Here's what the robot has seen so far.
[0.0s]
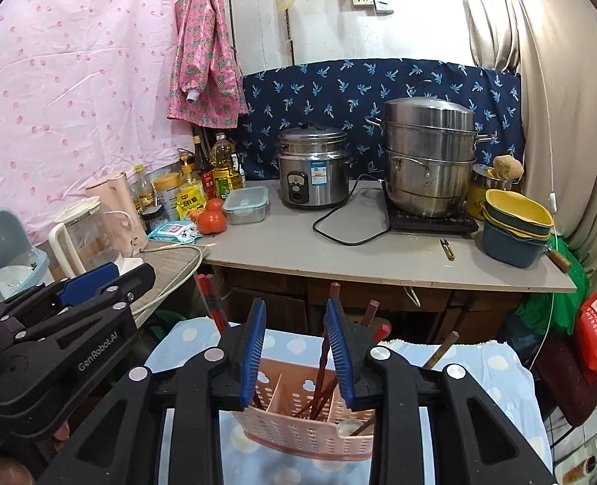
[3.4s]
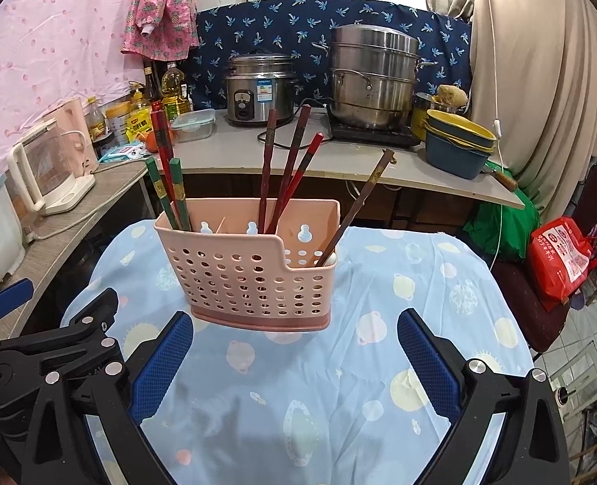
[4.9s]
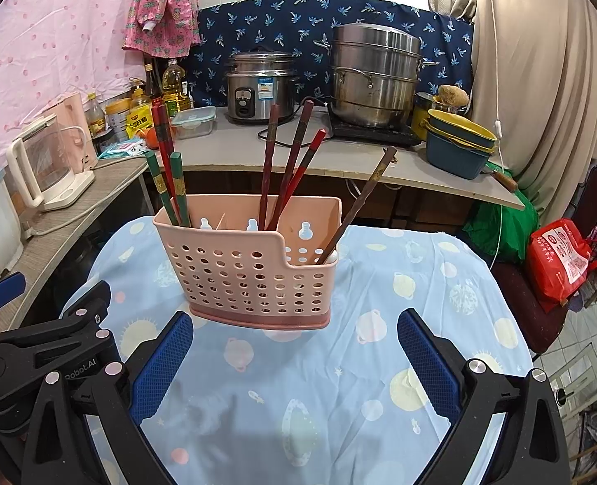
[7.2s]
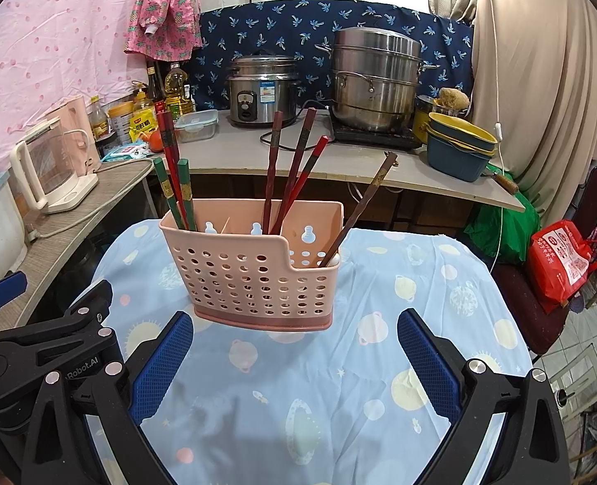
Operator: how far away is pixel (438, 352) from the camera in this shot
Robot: 76 mm
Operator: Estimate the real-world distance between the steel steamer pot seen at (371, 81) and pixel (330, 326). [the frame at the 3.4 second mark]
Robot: 626 mm
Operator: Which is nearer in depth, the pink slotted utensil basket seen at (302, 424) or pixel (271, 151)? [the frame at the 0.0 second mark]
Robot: the pink slotted utensil basket seen at (302, 424)
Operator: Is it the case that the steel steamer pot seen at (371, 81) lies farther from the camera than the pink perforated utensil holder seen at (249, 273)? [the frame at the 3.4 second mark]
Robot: yes
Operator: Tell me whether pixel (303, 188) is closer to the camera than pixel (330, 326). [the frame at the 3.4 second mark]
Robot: no
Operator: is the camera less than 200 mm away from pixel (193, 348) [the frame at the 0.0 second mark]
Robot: no
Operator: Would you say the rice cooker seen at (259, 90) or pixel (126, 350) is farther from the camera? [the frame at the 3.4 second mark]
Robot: the rice cooker seen at (259, 90)
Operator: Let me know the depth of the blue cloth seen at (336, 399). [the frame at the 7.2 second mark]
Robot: 237 mm
